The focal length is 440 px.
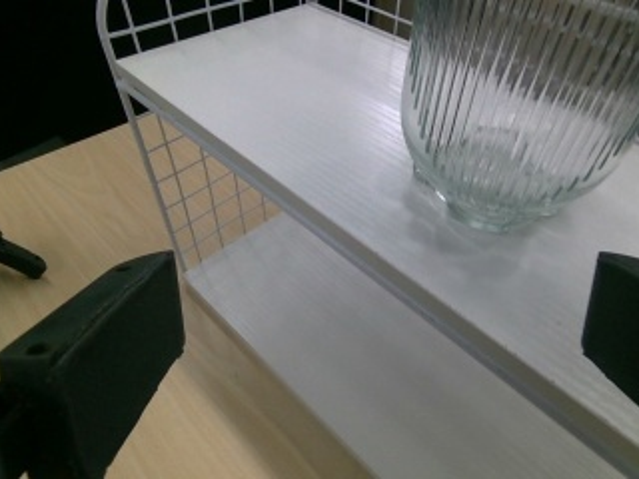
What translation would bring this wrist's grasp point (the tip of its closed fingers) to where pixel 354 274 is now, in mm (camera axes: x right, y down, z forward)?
(16, 24, 269)

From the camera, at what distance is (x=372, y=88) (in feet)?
0.770

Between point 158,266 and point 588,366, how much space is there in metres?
0.120

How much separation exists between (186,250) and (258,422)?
7.24 inches

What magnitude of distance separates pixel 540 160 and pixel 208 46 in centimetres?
21.8

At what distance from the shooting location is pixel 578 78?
0.106 meters

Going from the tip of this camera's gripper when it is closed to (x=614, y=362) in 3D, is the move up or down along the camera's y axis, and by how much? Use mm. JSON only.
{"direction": "down", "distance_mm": 18}

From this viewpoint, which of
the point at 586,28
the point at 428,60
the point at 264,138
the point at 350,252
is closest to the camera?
the point at 586,28

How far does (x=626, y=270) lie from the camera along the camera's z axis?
7.9 cm

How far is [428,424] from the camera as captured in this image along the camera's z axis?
0.292 meters

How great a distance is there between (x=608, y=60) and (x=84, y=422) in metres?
0.131

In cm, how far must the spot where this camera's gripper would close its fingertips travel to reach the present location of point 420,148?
5.4

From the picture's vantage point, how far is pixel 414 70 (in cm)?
13.9

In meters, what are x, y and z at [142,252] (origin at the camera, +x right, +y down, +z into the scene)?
(-0.169, 0.012, 0.425)

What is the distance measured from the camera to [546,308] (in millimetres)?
136

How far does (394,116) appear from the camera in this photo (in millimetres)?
214

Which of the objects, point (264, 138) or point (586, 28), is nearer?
point (586, 28)

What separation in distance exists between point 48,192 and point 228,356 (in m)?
0.296

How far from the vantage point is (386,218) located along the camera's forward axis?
0.537 feet

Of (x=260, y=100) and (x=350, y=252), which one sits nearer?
(x=350, y=252)

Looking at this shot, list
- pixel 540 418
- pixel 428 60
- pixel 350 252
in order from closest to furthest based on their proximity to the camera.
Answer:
pixel 428 60 → pixel 350 252 → pixel 540 418

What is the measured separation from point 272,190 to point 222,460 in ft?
0.675

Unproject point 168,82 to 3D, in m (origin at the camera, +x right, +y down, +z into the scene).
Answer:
(-0.080, -0.084, 0.235)

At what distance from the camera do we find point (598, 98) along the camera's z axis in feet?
0.356

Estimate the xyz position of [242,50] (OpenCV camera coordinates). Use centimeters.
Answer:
(-4.6, -11.4, 26.5)

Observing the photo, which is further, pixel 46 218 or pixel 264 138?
pixel 46 218

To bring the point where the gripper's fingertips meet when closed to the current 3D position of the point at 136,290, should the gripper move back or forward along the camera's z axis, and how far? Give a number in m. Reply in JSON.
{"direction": "back", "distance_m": 0.035}
